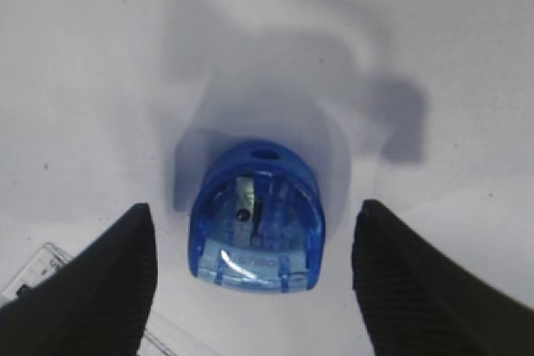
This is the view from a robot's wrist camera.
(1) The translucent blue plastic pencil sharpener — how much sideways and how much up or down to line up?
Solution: right 0.0 in and down 0.1 in
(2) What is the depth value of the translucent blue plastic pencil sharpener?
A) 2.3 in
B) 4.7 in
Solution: B
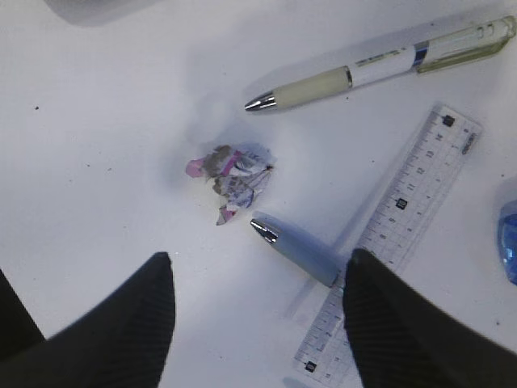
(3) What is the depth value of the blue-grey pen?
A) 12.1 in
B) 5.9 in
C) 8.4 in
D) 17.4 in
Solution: C
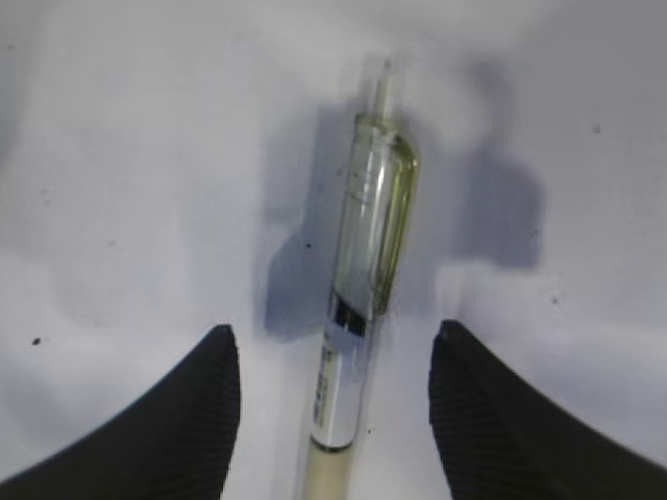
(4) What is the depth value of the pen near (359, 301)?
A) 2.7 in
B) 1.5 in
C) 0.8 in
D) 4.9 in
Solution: D
